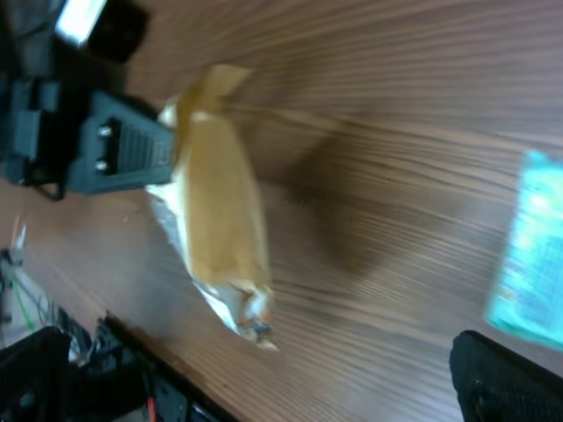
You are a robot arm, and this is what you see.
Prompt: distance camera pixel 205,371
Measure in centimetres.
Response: About 49.1 centimetres.

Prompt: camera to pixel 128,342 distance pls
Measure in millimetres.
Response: About 574 millimetres.

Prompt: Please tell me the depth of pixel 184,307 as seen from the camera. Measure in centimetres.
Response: About 51.6 centimetres.

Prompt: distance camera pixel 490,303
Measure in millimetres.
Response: About 292 millimetres.

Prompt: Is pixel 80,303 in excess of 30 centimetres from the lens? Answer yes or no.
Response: Yes.

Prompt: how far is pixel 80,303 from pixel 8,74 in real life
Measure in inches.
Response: About 22.2 inches.

